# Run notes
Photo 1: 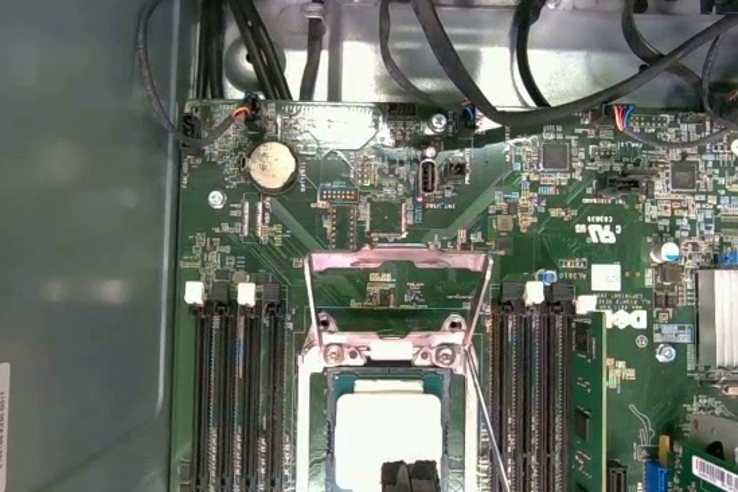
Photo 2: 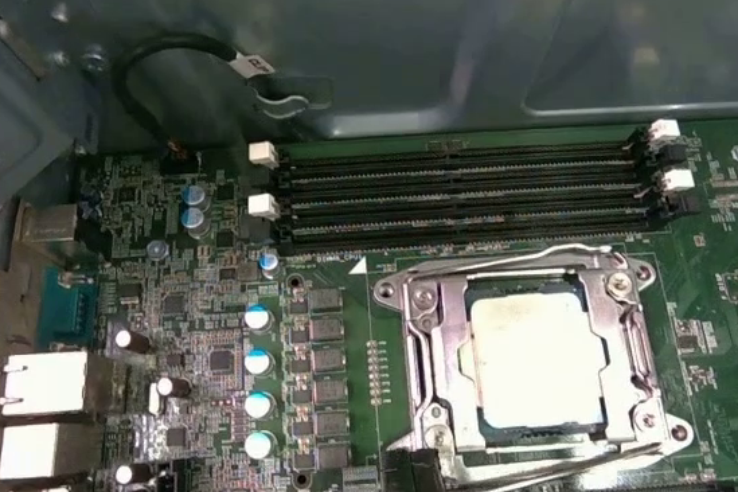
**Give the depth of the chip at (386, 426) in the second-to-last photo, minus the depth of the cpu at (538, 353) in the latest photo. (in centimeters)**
4.0 cm

